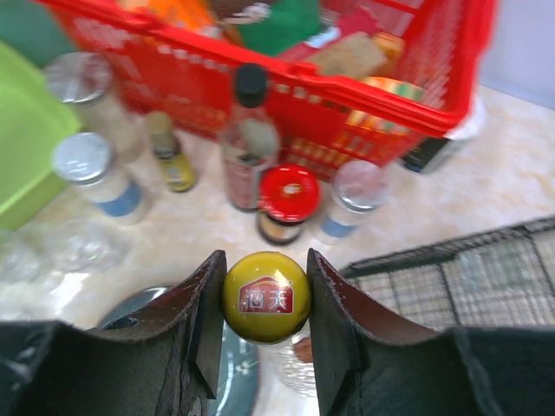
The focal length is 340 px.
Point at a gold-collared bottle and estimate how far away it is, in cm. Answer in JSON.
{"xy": [179, 175], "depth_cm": 44.7}
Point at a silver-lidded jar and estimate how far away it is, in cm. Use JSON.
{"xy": [80, 77], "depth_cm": 37.0}
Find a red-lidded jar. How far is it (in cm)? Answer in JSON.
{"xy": [290, 190], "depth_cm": 36.6}
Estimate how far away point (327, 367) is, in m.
0.089
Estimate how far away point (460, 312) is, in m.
0.469
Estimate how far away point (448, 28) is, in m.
0.392
